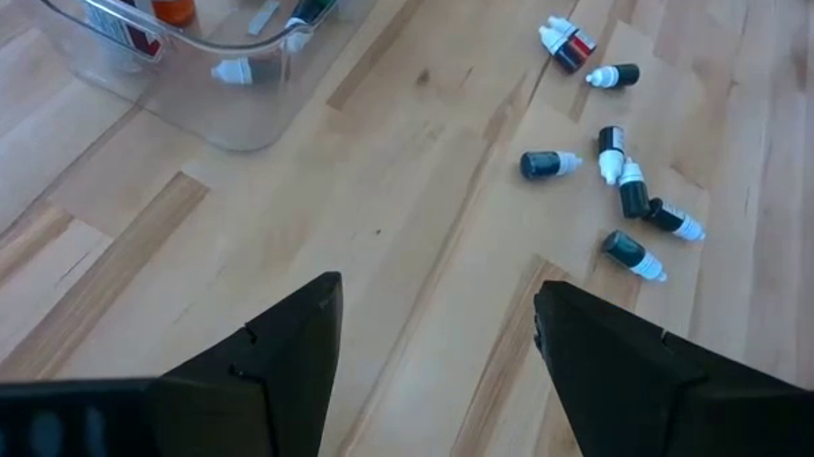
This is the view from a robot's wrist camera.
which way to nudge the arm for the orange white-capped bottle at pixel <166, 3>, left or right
Left
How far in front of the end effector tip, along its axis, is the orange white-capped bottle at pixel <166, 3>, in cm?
Roughly 20.8 centimetres
